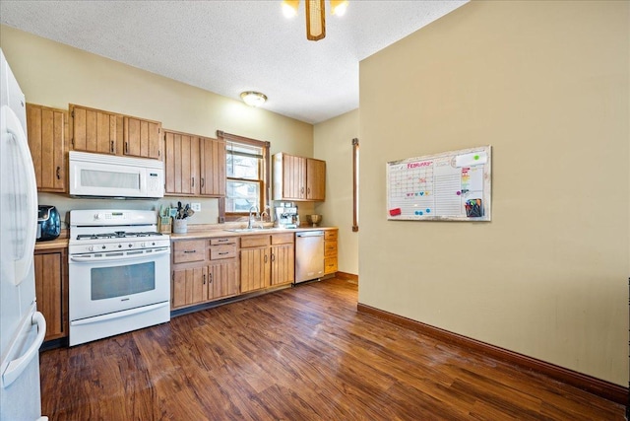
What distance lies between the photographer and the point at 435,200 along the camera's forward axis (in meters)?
2.40

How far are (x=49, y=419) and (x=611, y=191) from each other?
364cm

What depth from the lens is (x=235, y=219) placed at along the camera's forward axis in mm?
4039

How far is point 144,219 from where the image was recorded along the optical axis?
9.95 ft

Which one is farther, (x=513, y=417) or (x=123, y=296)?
(x=123, y=296)

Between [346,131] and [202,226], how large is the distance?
9.39 feet

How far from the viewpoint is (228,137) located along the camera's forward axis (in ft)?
12.9

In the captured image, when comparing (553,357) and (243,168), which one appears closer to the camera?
(553,357)

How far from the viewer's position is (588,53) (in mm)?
1718

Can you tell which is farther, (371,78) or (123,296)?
(371,78)

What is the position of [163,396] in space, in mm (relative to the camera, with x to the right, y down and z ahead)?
(-970, 1194, 1652)

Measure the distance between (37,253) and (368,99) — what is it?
3444mm

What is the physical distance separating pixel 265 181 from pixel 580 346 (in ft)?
13.1

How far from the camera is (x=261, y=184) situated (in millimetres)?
4410

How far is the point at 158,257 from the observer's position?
2.68 metres

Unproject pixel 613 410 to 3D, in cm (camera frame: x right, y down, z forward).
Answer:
(179, 120, 154)

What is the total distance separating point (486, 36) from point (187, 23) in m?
2.66

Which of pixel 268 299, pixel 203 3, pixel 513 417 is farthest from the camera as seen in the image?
pixel 268 299

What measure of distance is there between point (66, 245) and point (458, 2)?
3983mm

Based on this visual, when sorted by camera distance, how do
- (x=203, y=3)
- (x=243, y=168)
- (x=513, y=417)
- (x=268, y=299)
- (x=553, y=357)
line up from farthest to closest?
(x=243, y=168) > (x=268, y=299) > (x=203, y=3) > (x=553, y=357) > (x=513, y=417)

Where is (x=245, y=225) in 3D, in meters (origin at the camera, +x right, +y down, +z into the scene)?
(-1.11, 0.24, 4.11)

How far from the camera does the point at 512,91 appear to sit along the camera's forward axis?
6.57 ft

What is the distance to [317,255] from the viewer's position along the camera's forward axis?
4.31 metres
